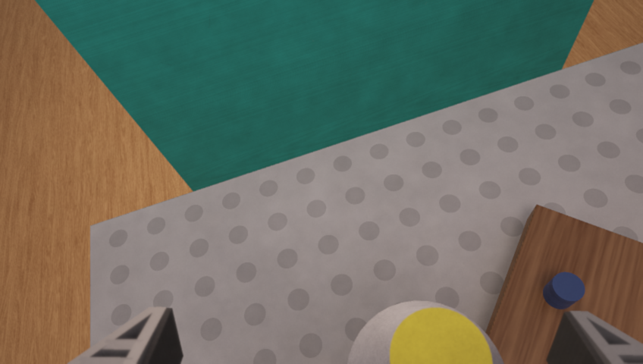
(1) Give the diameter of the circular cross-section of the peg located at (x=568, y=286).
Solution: 2.0 cm
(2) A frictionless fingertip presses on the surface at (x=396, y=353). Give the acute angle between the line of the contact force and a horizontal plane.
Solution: 90 deg
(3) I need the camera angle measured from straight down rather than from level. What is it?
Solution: 32 deg
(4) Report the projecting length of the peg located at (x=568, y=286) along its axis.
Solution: 2.2 cm
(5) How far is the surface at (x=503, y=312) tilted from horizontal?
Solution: 0 deg
